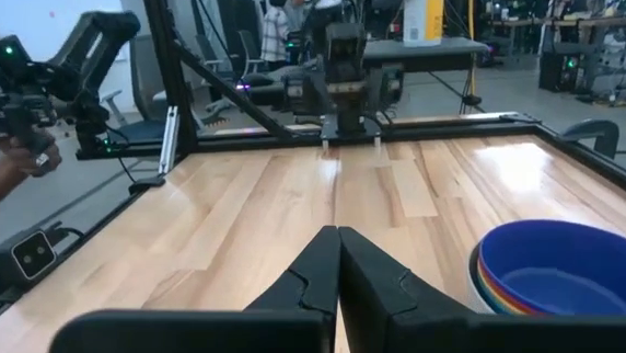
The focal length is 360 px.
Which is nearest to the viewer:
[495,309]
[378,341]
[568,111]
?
[378,341]

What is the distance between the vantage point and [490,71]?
533.3 centimetres

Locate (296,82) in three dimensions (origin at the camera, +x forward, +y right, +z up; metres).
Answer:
(0.534, -0.026, 0.140)

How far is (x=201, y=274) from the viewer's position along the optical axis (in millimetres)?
388

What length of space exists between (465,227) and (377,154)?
28.0 cm

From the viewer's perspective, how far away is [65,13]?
384.5 cm

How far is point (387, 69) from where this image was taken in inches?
21.02

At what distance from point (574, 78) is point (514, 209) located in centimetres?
468.8

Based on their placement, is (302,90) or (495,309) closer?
(495,309)

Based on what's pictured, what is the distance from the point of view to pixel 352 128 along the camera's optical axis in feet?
2.46

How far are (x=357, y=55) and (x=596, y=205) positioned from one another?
0.38 metres

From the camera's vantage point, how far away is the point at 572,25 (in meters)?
4.09

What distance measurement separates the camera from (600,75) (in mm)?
4014

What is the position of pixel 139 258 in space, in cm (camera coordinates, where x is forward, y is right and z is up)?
(42.7, -21.2, -9.9)

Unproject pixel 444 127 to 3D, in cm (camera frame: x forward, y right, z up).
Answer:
(74.9, 27.7, 10.2)

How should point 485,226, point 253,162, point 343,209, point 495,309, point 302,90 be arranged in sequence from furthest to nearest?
point 253,162, point 302,90, point 343,209, point 485,226, point 495,309

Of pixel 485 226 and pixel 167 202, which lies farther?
pixel 167 202

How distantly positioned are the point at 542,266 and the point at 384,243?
159mm

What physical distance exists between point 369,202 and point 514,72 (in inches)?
231.41

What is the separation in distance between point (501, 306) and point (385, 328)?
21.7 centimetres

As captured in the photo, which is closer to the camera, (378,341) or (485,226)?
(378,341)

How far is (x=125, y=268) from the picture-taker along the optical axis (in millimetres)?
411

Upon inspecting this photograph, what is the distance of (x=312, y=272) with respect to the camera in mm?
73
